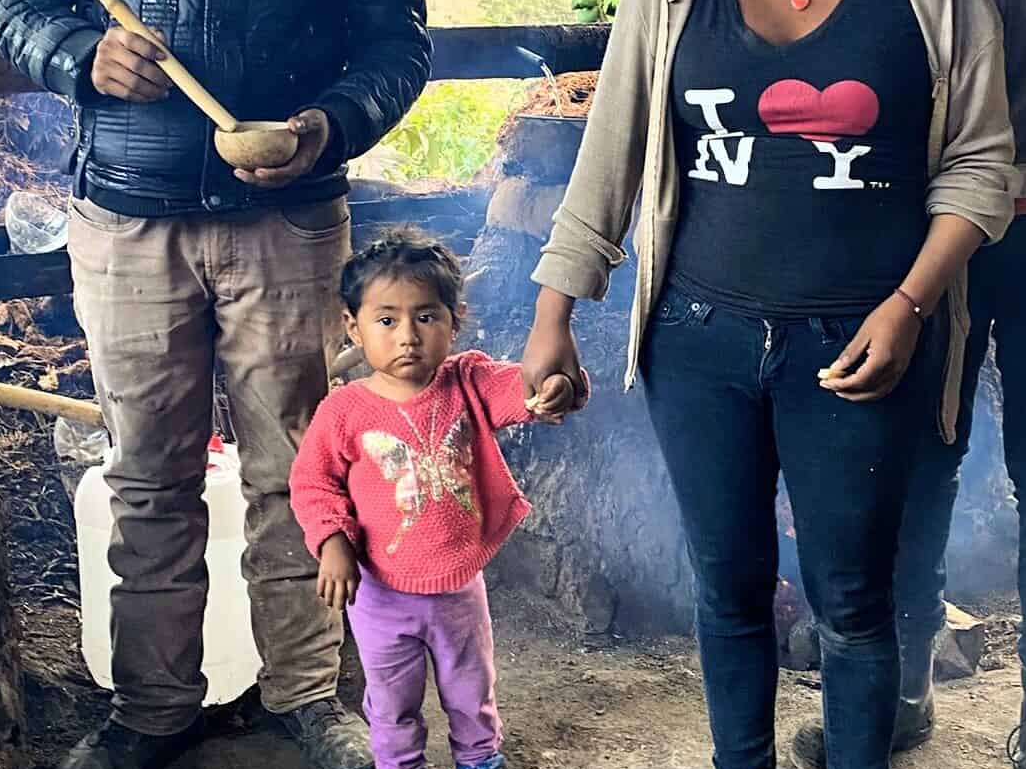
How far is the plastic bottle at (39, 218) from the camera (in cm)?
364.5
